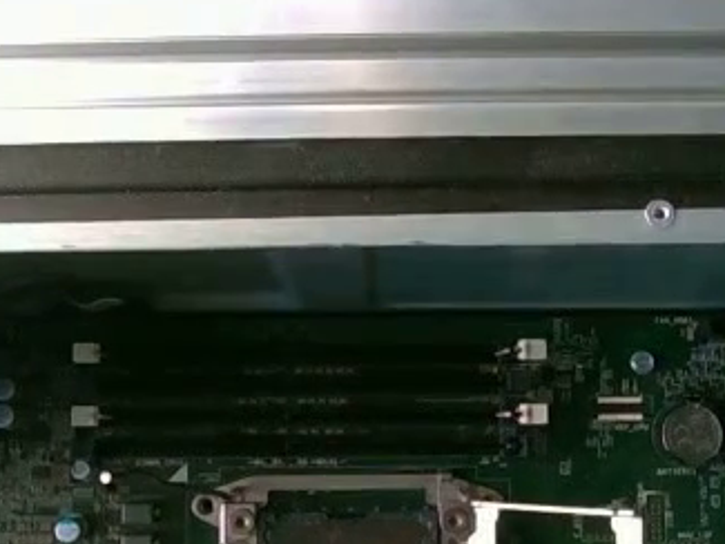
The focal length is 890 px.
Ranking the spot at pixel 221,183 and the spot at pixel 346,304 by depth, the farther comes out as the spot at pixel 346,304.
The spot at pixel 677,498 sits 28.6 centimetres from the camera.
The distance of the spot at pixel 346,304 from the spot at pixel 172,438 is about 7.4 centimetres.
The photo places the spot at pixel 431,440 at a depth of 28.8 centimetres.
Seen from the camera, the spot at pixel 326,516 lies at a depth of 28.4 centimetres.
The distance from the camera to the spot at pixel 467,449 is 28.7 centimetres.
